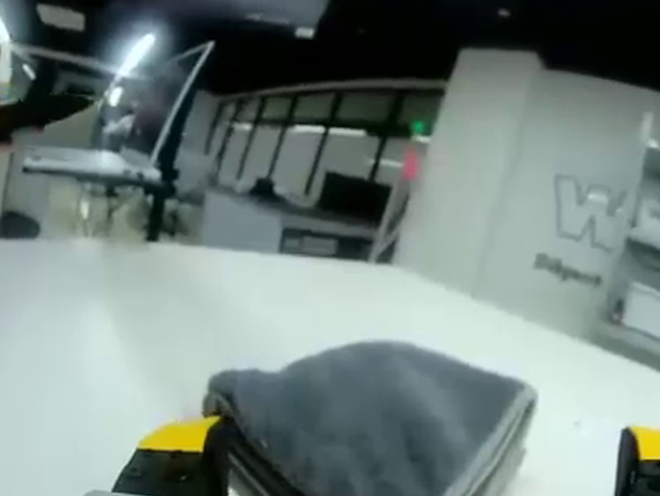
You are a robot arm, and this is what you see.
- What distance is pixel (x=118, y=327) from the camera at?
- 0.300 meters
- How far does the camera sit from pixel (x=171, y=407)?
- 0.219 meters
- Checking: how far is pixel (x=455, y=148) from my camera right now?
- 2.579 meters
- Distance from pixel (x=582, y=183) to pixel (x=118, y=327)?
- 2.738 meters
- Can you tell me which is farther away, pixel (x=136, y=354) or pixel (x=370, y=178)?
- Pixel (x=370, y=178)
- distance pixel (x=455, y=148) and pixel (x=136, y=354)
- 2.722 meters
